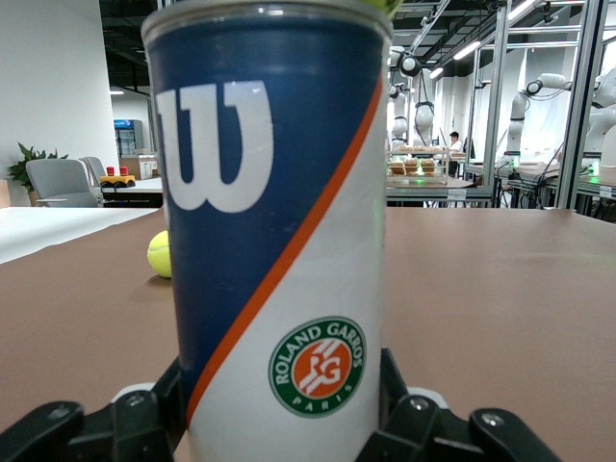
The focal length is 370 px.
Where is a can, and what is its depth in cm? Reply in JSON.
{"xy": [274, 232], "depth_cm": 9.9}
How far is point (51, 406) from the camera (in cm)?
10.8
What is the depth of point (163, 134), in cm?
10.3
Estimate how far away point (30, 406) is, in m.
0.266
